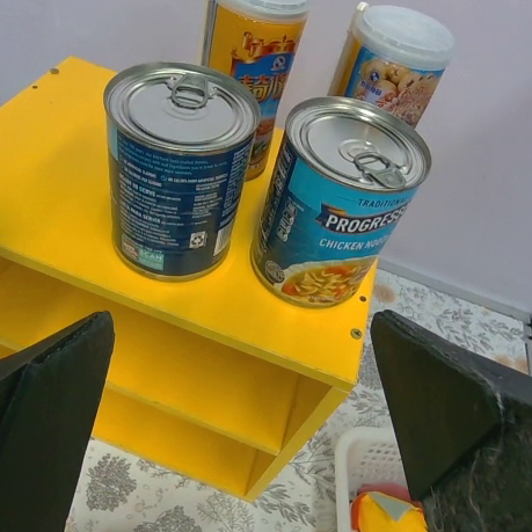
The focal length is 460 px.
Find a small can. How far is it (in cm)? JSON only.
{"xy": [352, 164], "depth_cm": 25.1}
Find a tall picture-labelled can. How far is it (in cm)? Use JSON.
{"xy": [396, 53], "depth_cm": 27.5}
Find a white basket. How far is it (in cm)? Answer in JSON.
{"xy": [365, 456], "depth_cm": 54.1}
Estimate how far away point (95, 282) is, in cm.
29.7
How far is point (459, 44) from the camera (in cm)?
56.9
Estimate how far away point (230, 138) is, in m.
0.24
